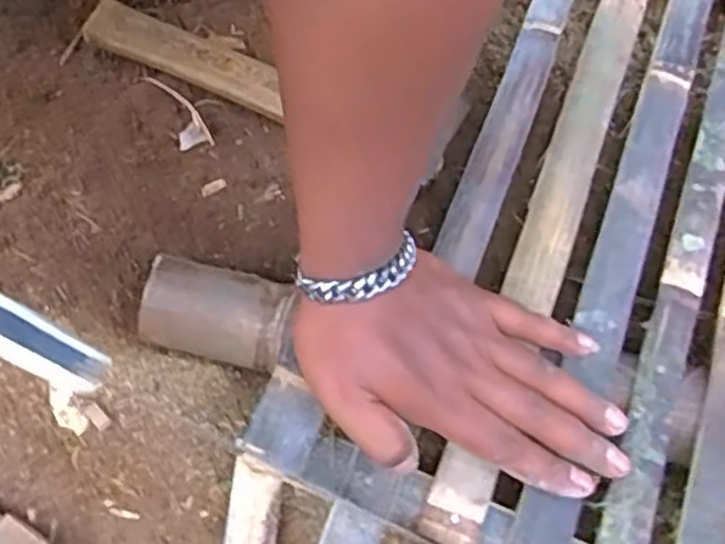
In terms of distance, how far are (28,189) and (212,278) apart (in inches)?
6.20

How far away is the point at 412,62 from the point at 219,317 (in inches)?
8.31

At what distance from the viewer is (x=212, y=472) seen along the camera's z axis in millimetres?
452

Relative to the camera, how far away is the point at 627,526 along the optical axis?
40.0 centimetres

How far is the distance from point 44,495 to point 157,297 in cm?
14.1

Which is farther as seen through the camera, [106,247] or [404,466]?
[106,247]

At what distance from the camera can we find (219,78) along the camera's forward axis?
0.513 m

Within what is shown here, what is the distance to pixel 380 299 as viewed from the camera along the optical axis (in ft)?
1.255

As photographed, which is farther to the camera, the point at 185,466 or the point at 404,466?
the point at 185,466

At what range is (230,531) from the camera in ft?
1.418

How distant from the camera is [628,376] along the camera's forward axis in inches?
17.15

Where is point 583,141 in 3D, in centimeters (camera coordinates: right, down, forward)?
(13.6, -8.4, 48.2)

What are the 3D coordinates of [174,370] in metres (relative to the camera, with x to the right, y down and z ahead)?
(-0.121, 0.061, 0.469)

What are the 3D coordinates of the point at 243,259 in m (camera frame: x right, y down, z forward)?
(-0.082, -0.009, 0.498)

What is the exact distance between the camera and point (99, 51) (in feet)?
1.716

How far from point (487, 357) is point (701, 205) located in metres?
0.180

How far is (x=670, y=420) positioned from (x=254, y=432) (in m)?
0.223

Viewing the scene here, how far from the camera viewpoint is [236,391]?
1.527 ft

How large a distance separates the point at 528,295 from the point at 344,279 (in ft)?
0.401

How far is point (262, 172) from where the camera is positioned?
0.517 m
